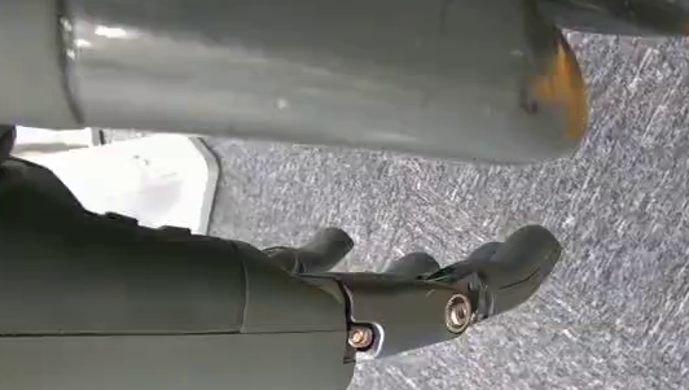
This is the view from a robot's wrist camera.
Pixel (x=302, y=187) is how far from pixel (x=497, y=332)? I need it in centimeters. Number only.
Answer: 38.9
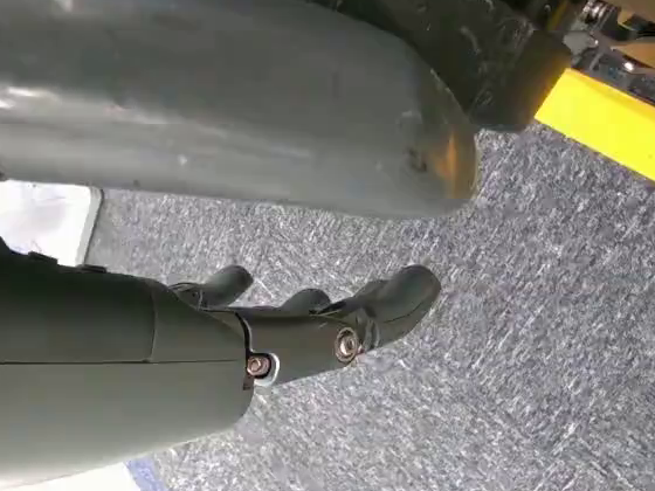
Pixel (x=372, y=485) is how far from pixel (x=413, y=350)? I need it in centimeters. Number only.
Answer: 18.7
